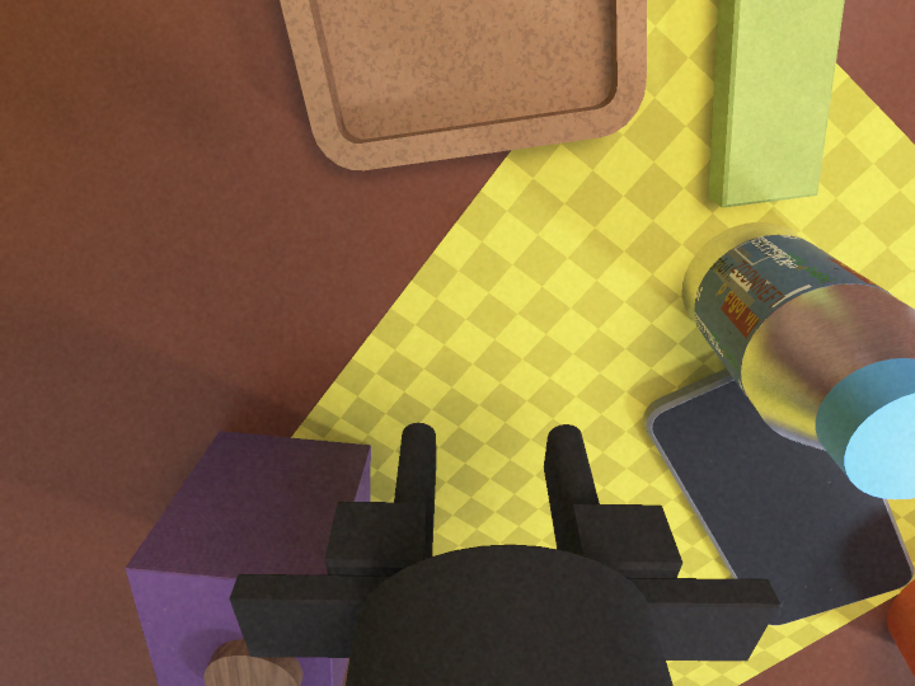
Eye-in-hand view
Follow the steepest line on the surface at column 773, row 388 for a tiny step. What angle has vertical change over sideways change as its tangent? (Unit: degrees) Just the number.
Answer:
63
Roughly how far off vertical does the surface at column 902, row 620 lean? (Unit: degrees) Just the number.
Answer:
5
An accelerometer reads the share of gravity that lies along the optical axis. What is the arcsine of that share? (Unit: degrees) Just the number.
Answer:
62
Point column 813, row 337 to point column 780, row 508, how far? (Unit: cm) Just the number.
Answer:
14.0
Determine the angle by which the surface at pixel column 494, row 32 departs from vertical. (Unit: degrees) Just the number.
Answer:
90
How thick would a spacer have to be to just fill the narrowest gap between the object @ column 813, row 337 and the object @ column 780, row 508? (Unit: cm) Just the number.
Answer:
0.7
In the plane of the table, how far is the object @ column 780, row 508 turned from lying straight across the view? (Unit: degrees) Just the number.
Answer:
58
